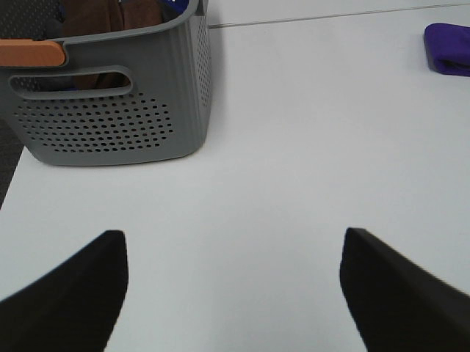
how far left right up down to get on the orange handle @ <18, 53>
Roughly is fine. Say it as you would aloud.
left by seven inches, then up by two inches
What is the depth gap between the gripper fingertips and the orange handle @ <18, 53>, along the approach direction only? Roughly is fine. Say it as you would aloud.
ten inches
